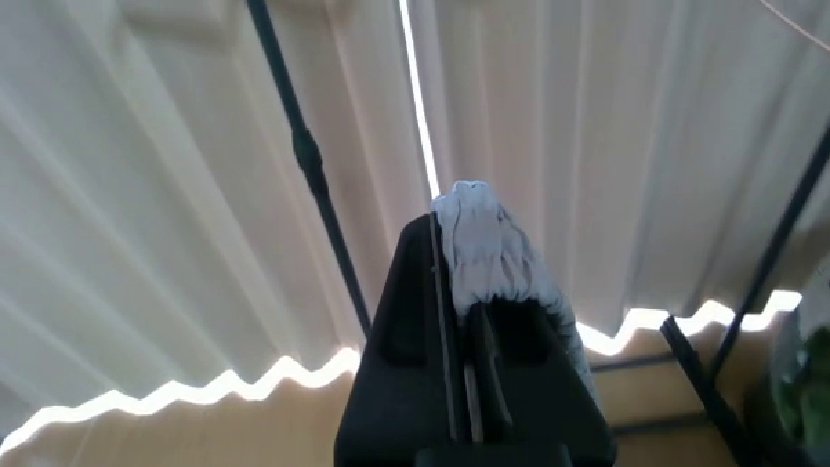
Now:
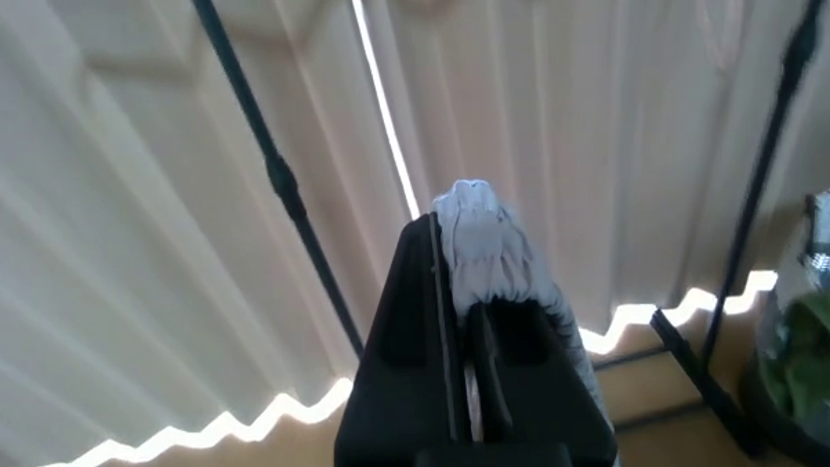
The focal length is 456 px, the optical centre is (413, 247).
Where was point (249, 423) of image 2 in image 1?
[252, 382]
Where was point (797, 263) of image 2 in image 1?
[827, 288]
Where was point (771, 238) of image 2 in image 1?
[799, 257]
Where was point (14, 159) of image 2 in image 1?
[42, 106]
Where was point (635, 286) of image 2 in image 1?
[651, 292]
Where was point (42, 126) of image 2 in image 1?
[71, 75]
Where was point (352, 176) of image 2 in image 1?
[377, 153]
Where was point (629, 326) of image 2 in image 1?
[638, 331]
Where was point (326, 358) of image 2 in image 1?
[332, 326]
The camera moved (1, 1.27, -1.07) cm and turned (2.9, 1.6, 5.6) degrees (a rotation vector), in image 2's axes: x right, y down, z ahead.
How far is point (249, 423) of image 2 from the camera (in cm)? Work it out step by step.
In image 1: (252, 382)
Lens distortion: small
Without the rotation = (252, 382) rotated by (-2.9, -1.6, -5.6) degrees = (250, 425)
Parallax in y = 425 - 423 = 2 px, too small to triangulate
Estimated depth ≈ 133.8 cm
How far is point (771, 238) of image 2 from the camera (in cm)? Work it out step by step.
In image 1: (799, 257)
Lens distortion: small
Without the rotation = (799, 257) rotated by (-2.9, -1.6, -5.6) degrees = (778, 243)
Parallax in x = 778 - 771 = 7 px, too small to triangulate
Estimated depth ≈ 109.9 cm
